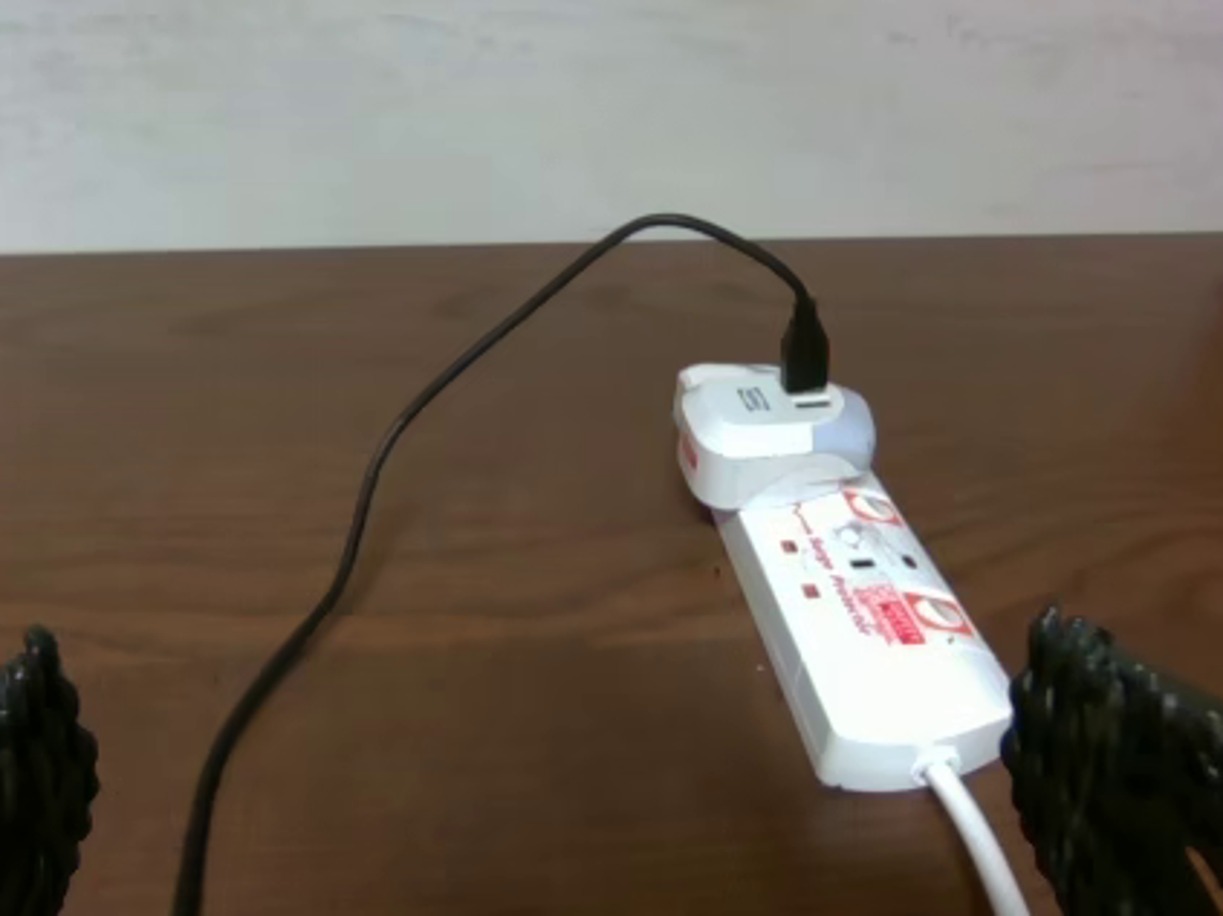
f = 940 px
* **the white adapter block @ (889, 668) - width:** 6.2 cm.
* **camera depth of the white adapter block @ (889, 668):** 27.5 cm.
